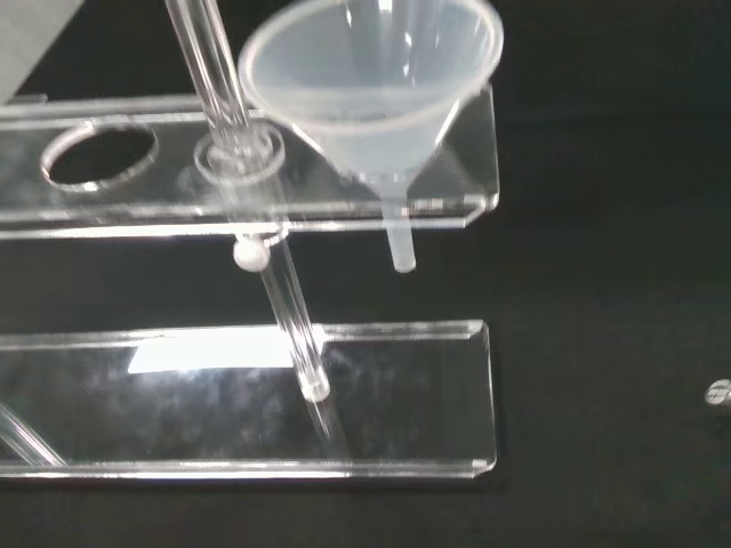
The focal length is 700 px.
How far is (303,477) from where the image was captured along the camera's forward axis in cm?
36.8

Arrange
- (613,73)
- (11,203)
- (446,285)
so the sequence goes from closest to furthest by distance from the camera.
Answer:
(11,203) → (446,285) → (613,73)

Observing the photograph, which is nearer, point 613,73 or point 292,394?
point 292,394

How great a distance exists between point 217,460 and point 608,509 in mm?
202

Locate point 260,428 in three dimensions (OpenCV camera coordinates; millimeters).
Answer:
(-60, 86, 390)

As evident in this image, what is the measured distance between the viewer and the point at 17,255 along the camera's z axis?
523 mm

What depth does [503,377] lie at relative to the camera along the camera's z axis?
397mm

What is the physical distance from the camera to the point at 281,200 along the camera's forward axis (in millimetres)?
250

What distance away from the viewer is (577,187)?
49.9 cm

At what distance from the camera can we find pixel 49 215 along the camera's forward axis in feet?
0.84

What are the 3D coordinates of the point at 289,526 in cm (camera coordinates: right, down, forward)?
(-4.0, 12.7, 35.2)

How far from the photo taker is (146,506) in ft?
1.21

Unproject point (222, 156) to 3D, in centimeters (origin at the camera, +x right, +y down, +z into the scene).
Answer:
(-5.6, -4.5, 26.8)

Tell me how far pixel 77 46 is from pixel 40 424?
0.48m

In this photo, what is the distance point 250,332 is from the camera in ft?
1.44

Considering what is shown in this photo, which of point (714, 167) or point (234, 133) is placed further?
point (714, 167)

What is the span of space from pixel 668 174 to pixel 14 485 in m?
0.46

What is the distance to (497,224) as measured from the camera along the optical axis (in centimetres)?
48.3

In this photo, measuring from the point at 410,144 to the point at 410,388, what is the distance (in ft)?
0.66

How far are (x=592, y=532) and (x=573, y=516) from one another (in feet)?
0.04

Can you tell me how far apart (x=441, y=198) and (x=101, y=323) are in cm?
30.7

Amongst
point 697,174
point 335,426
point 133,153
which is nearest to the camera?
point 133,153

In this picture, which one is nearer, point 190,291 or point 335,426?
point 335,426
